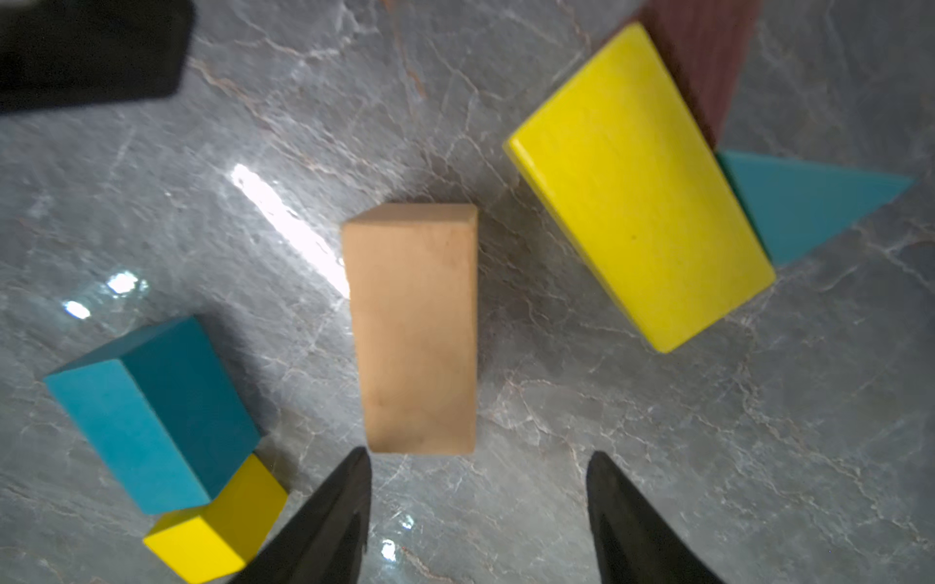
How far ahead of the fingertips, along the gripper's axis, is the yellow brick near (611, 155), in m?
Around 0.005 m forward.

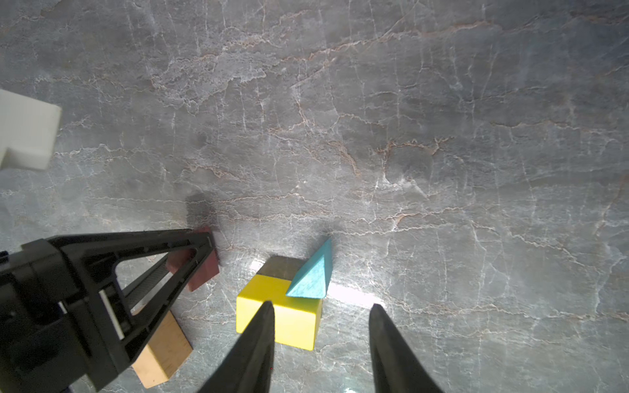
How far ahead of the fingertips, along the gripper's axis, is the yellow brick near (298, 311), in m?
Around 0.039 m forward.

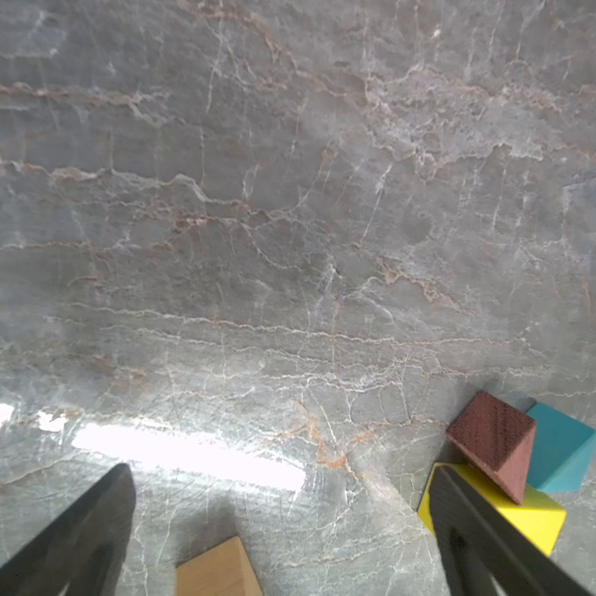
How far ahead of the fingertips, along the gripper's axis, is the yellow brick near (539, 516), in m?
Around 0.032 m forward.

